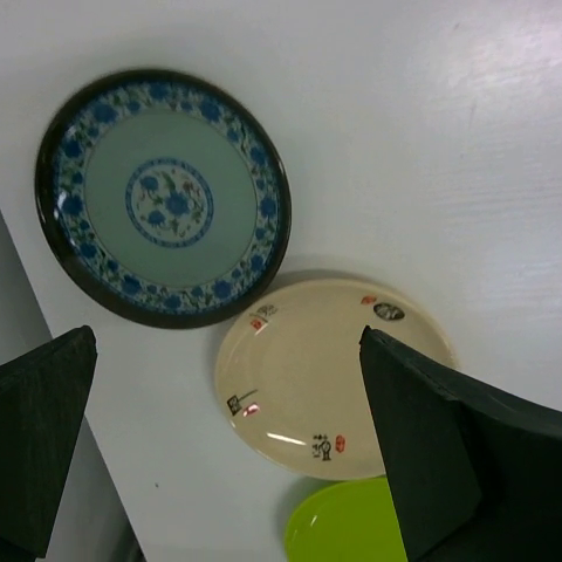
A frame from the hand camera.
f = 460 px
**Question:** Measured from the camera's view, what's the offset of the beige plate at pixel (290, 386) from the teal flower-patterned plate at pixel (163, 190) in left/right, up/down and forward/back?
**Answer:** right 79 millimetres, down 125 millimetres, forward 42 millimetres

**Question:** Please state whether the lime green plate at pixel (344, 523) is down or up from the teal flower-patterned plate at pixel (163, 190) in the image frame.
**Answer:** down

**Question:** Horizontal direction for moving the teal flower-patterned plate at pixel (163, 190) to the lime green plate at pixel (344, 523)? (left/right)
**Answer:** right

